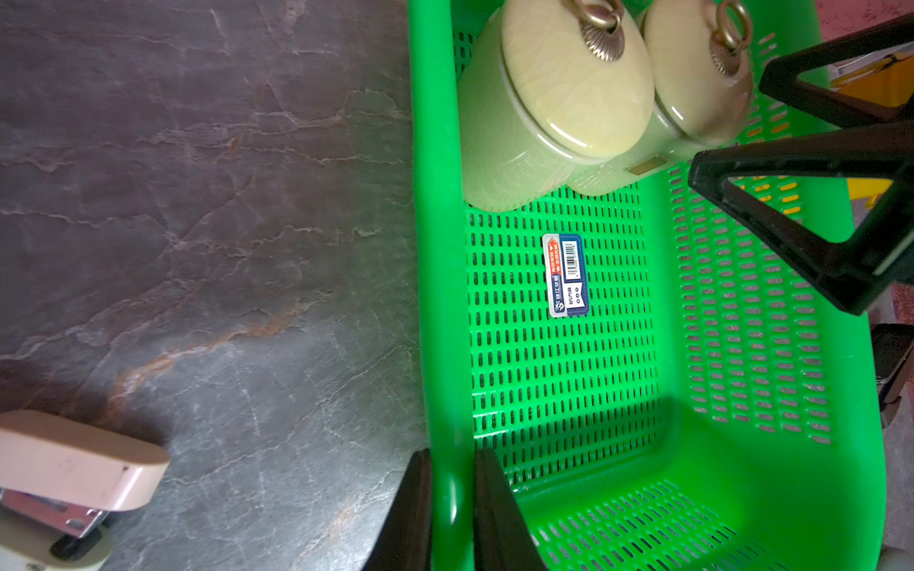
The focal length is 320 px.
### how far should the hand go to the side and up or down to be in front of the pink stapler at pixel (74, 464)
5.4 in left, then 0.7 in down

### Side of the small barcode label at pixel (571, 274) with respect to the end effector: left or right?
Right

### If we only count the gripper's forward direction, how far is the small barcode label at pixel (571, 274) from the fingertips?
~5.7 in

